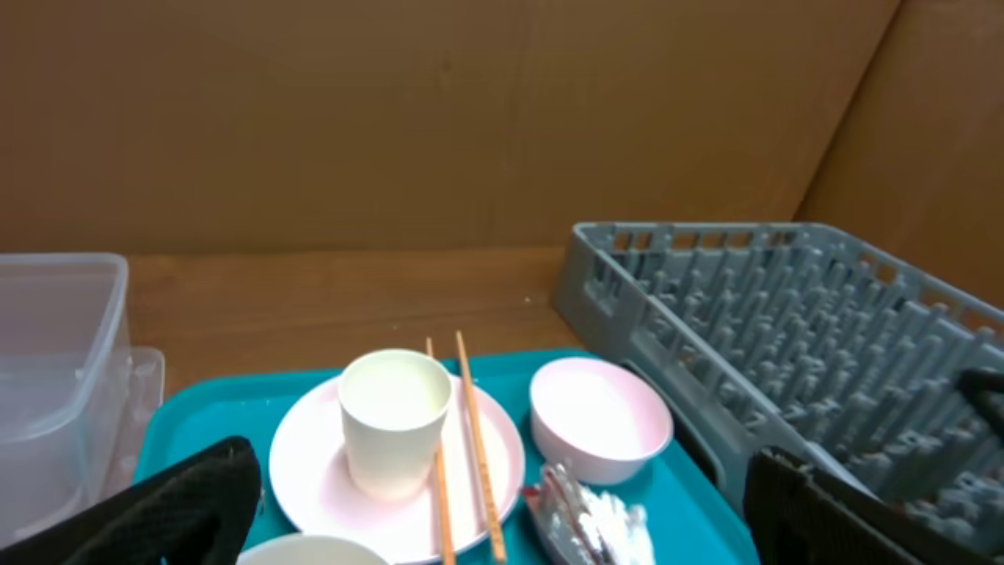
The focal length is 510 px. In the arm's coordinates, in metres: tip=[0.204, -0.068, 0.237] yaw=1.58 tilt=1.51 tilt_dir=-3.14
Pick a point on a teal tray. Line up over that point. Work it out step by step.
Teal tray: pixel (239, 405)
Going straight down, the gripper lands: below the picture
Error right in the picture ~ -0.171 m
Error up in the picture ~ 0.244 m
Picture right, in the arm's axes = (cos(yaw), sin(yaw)) = (cos(1.58), sin(1.58)) = (-0.009, 1.000)
Picture up, in the arm's axes = (-sin(yaw), cos(yaw)) = (-1.000, -0.009)
Move = error right * picture right + error up * picture up = -0.171 * (-0.009, 1.000) + 0.244 * (-1.000, -0.009) = (-0.242, -0.173) m
Target = tip + move = (0.204, -0.068) + (-0.242, -0.173) = (-0.038, -0.241) m
Distance to move = sqrt((-0.242)**2 + (-0.173)**2) = 0.297 m
Lined up already (within 0.02 m)? 0.297 >= 0.02, so no
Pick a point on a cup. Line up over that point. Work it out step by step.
Cup: pixel (396, 383)
Going straight down, the gripper lands: below the picture
Error right in the picture ~ -0.044 m
Error up in the picture ~ 0.218 m
Picture right, in the arm's axes = (cos(yaw), sin(yaw)) = (cos(1.58), sin(1.58)) = (-0.009, 1.000)
Picture up, in the arm's axes = (-sin(yaw), cos(yaw)) = (-1.000, -0.009)
Move = error right * picture right + error up * picture up = -0.044 * (-0.009, 1.000) + 0.218 * (-1.000, -0.009) = (-0.218, -0.046) m
Target = tip + move = (0.204, -0.068) + (-0.218, -0.046) = (-0.014, -0.114) m
Distance to move = sqrt((-0.218)**2 + (-0.046)**2) = 0.223 m
Lined up already (within 0.02 m)? 0.223 >= 0.02, so no
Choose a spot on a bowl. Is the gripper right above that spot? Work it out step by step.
Bowl: pixel (601, 421)
Going straight down, the gripper lands: below the picture
Error right in the picture ~ 0.140 m
Error up in the picture ~ 0.281 m
Picture right, in the arm's axes = (cos(yaw), sin(yaw)) = (cos(1.58), sin(1.58)) = (-0.009, 1.000)
Picture up, in the arm's axes = (-sin(yaw), cos(yaw)) = (-1.000, -0.009)
Move = error right * picture right + error up * picture up = 0.140 * (-0.009, 1.000) + 0.281 * (-1.000, -0.009) = (-0.282, 0.137) m
Target = tip + move = (0.204, -0.068) + (-0.282, 0.137) = (-0.078, 0.069) m
Distance to move = sqrt((-0.282)**2 + 0.137**2) = 0.314 m
Lined up (within 0.02 m)? 0.314 >= 0.02, so no
